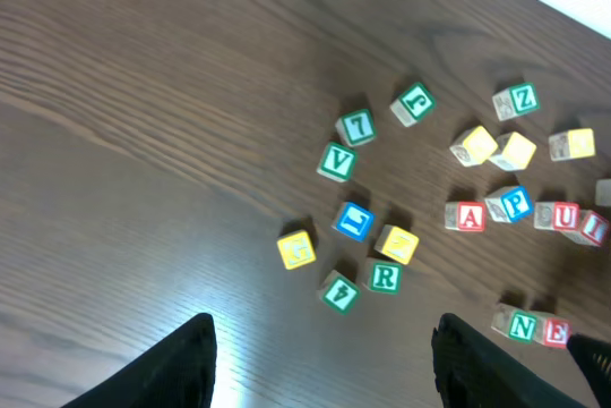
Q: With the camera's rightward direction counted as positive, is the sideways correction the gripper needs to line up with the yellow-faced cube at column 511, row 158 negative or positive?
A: positive
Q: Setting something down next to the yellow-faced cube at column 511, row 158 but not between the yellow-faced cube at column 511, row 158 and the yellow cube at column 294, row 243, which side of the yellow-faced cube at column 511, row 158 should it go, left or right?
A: right
